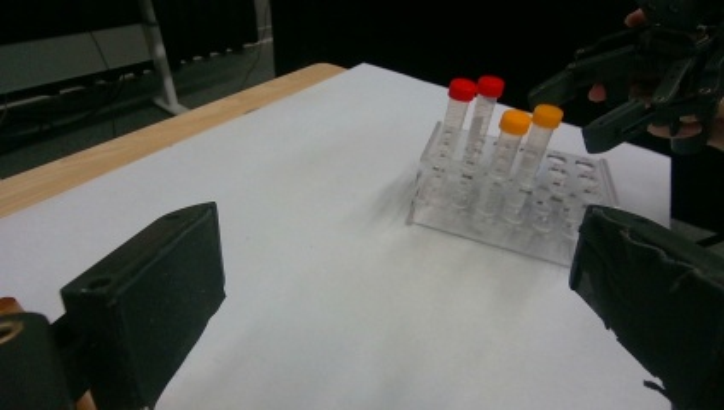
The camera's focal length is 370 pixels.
Estimate the extra distance from the camera to the spot at <219, 79> compared with the spot at <311, 222>.
Options: 53 cm | 29 cm | 97 cm | 177 cm
-> 177 cm
When you look at this photo, can you tell me which of the two, the spot at <506, 279> or the spot at <163, 67>, is positioned farther away from the camera that took it?
Options: the spot at <506, 279> | the spot at <163, 67>
-> the spot at <163, 67>
How far off is the spot at <506, 279> from the spot at <618, 380>?
Options: 14 cm | 10 cm | 20 cm | 7 cm
-> 10 cm
How much distance separates the camera from the spot at <618, 380>?
Options: 25 cm | 15 cm
-> 25 cm
